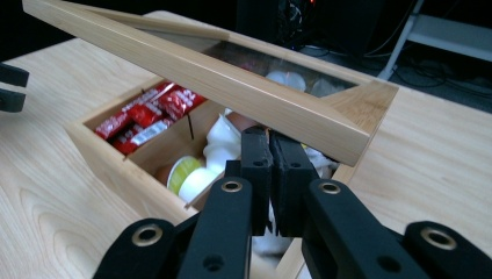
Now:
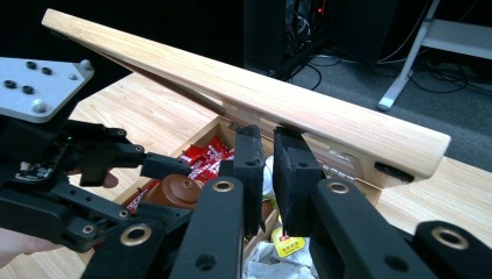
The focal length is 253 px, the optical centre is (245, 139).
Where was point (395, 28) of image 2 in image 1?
[382, 23]
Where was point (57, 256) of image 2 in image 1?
[44, 168]
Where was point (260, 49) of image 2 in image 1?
[252, 33]
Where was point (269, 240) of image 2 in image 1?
hidden
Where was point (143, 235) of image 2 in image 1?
on the gripper
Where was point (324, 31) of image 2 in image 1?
[314, 23]
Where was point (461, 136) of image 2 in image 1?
hidden
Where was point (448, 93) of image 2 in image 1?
[429, 87]
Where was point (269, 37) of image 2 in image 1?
[262, 21]
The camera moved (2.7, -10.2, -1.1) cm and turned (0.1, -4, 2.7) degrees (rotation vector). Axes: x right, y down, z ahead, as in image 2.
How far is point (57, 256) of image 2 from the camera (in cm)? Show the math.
In image 1: (44, 168)
Lens distortion: small
With the camera's turn undone = (44, 168) rotated by (-0.1, 4, -2.7) degrees = (73, 176)
Shift in y = 176 - 256 = -80 px
Pixels from centre = 176 - 139 = 37 px
Depth = (focal length * move down - pixels from centre * move ahead) / shift = (253 * (-10.2) - 37 * (-1.1)) / (-80) = (-2580.6 - (-40.7)) / (-80) = -2539.9 / (-80) = 31.7 cm
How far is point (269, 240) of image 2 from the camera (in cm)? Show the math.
In image 1: hidden, so can't triangulate
Depth: about 25.4 cm
